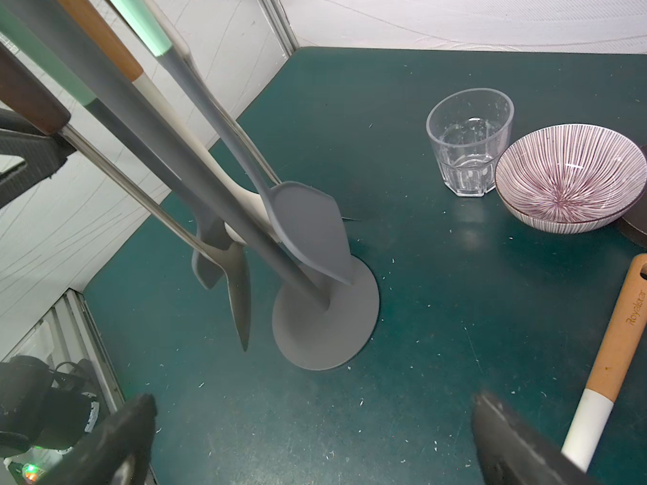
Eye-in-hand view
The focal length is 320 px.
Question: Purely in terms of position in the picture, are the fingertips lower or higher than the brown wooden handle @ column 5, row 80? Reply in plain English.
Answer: In the picture, the fingertips appear lower than the brown wooden handle @ column 5, row 80.

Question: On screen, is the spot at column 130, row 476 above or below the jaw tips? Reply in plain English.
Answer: The spot at column 130, row 476 appears below the jaw tips in the picture.

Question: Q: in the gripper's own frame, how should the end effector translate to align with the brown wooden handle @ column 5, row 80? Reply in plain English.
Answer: Shift 14.6 cm to the left and 7.8 cm up.

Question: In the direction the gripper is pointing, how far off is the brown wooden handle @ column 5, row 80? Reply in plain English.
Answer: Close to 10.2 cm.

